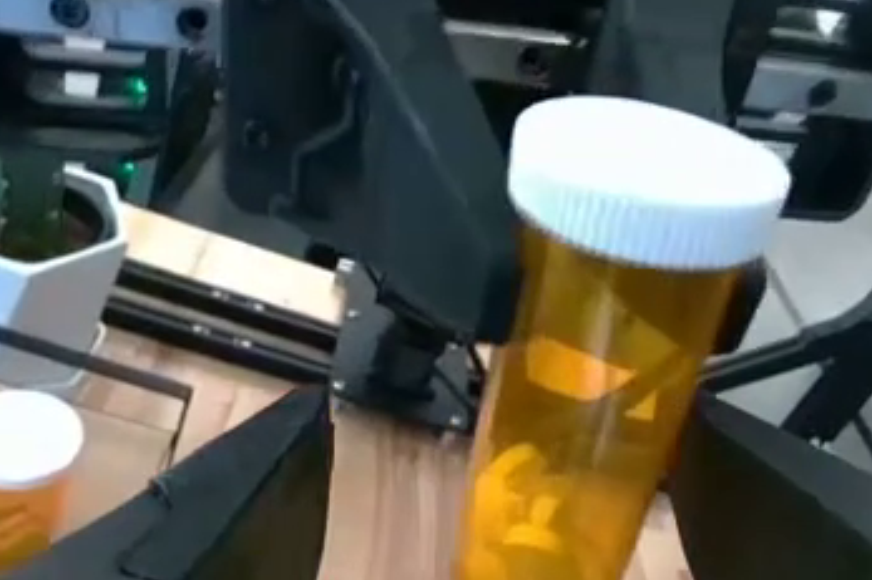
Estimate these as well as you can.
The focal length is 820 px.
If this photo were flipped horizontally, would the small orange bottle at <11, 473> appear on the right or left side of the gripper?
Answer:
Right
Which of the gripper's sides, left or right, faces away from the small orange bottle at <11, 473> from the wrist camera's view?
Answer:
Right
